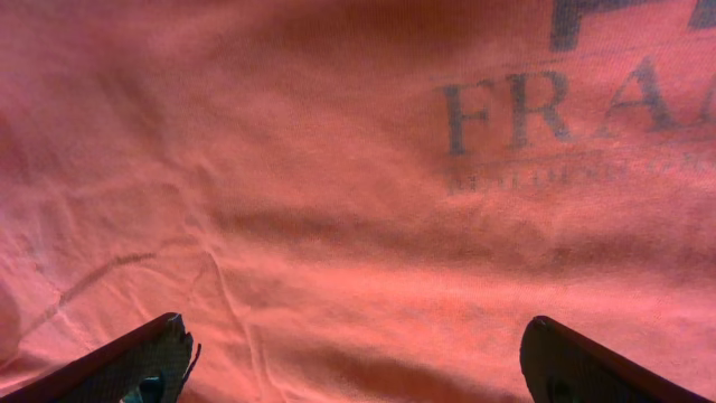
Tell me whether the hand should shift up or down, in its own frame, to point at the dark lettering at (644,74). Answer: Up.
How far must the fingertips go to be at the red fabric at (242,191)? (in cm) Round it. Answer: 7 centimetres.
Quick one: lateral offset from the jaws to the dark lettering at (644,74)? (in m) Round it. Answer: 0.08 metres to the right.
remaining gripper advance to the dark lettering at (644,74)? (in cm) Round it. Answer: 3 centimetres.
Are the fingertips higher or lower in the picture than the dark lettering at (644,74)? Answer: Lower.
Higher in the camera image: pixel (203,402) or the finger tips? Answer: The finger tips.
